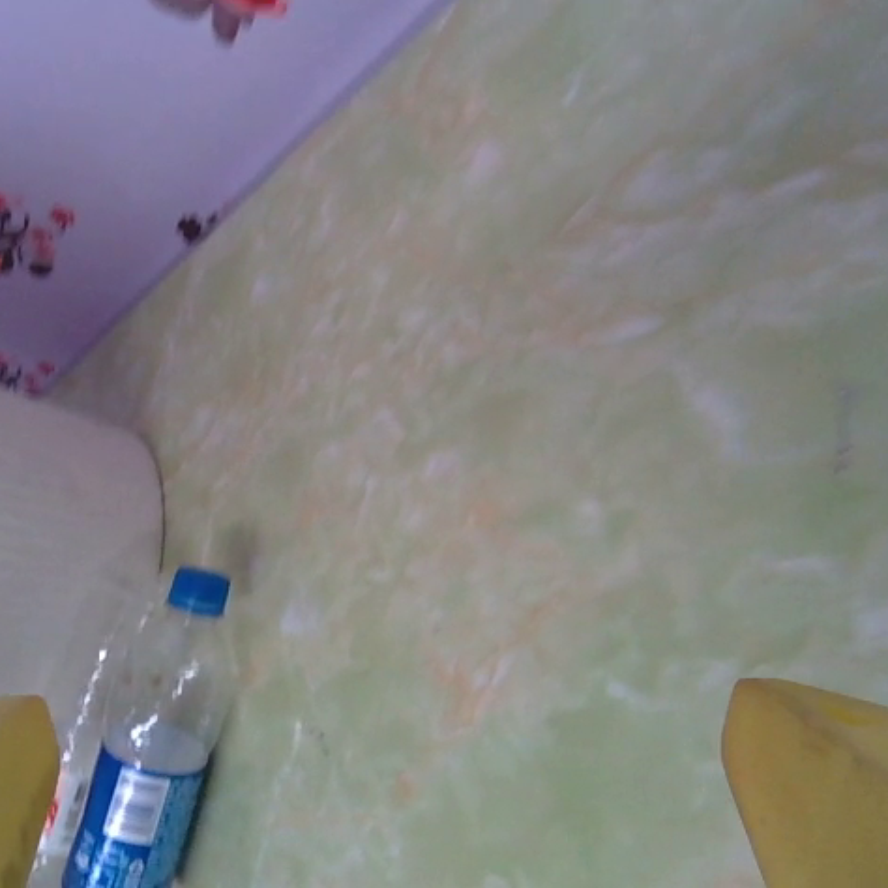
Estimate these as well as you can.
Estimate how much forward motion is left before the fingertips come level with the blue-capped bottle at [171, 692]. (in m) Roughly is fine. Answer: about 0.22 m
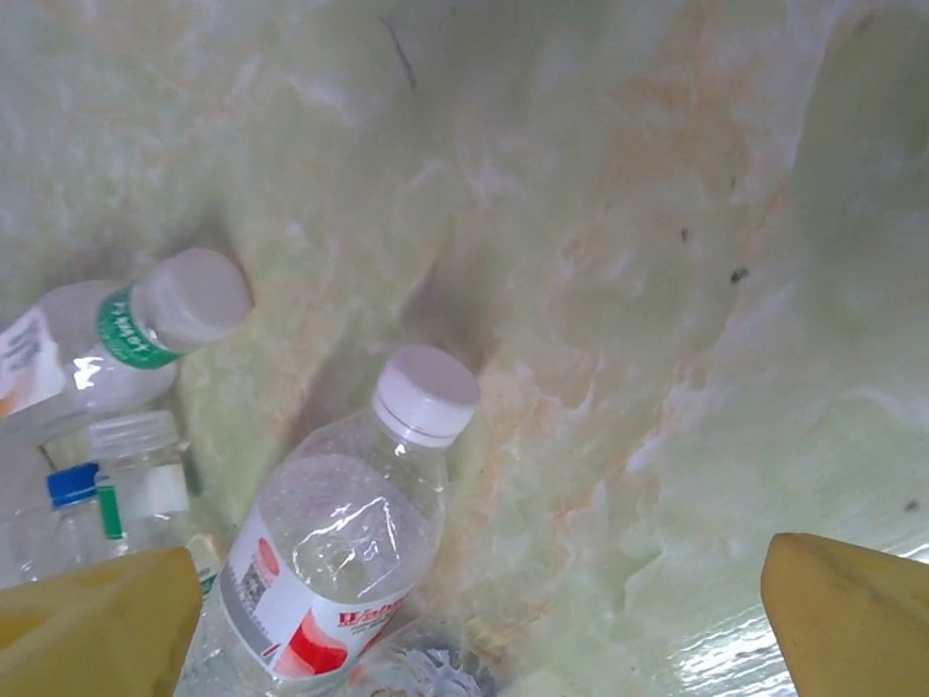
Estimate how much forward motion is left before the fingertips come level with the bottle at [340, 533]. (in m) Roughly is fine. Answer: about 0.07 m
